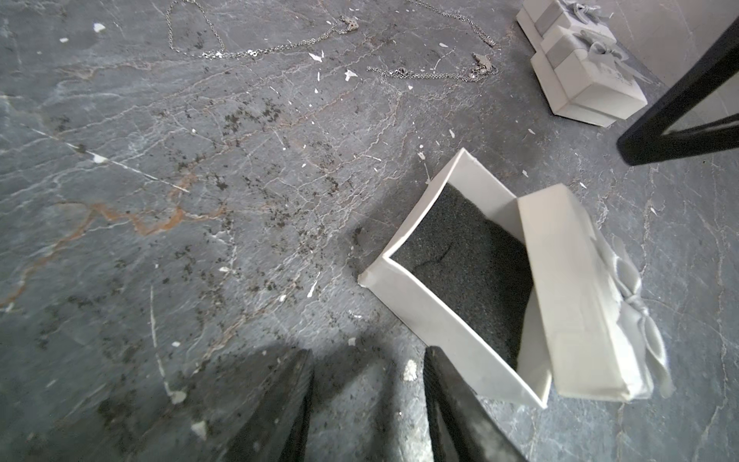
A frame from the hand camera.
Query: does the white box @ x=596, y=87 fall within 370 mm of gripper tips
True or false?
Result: true
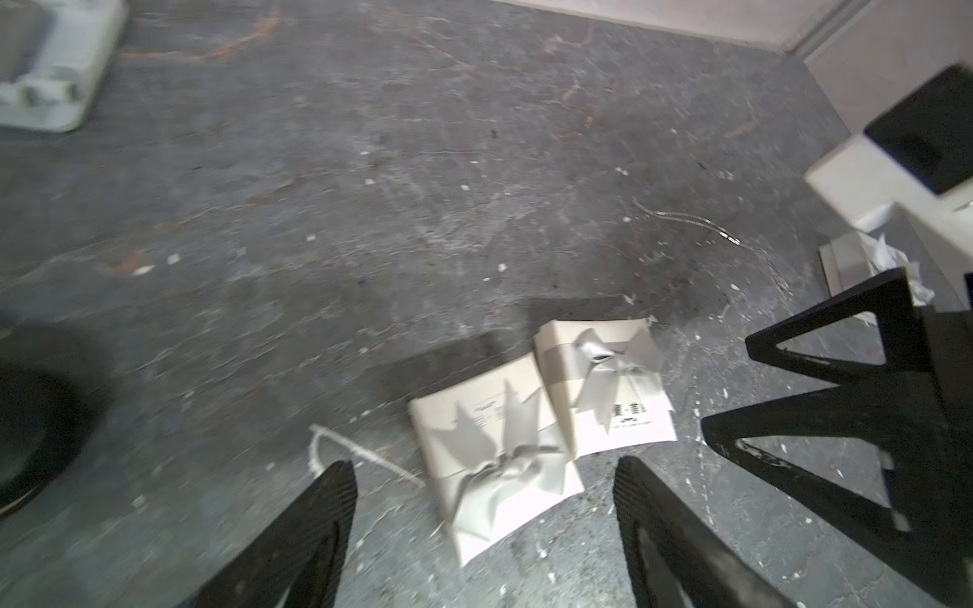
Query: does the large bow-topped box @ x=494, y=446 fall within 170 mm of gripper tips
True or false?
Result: true
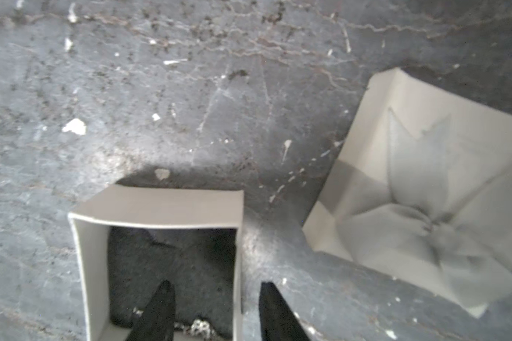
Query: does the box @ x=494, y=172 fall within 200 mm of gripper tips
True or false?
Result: true
